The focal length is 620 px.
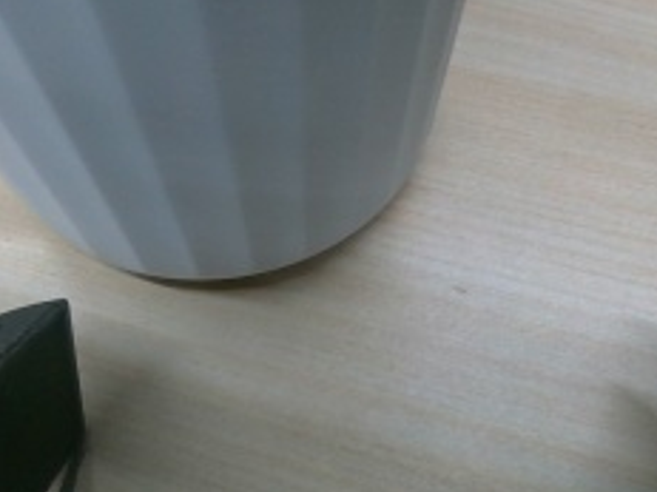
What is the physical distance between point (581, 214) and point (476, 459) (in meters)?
0.053

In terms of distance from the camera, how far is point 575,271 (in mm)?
116

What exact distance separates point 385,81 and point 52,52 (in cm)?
3.8

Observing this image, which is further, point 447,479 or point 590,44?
point 590,44

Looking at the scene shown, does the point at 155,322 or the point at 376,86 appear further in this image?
the point at 155,322

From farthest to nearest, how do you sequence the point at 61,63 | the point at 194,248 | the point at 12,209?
the point at 12,209
the point at 194,248
the point at 61,63

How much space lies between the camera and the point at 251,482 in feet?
0.319

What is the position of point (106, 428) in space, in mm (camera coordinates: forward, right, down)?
(101, -37, 30)

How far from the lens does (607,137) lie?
0.131m

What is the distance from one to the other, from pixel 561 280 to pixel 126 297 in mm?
80

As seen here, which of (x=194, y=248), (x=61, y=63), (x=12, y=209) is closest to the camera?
(x=61, y=63)

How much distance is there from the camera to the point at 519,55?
0.142 metres

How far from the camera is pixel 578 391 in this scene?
4.15 inches

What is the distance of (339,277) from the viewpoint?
115 mm

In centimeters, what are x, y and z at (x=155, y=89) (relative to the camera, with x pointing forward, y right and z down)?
(6.7, -1.8, -1.7)

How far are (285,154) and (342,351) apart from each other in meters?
0.042

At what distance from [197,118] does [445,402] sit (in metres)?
0.063

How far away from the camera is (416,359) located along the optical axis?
108 mm

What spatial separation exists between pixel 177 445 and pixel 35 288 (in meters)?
0.040

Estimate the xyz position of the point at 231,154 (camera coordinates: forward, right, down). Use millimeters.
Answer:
(77, -12, -11)

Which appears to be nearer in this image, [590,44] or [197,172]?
[197,172]

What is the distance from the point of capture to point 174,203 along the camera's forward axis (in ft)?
0.277

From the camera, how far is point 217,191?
0.083 meters
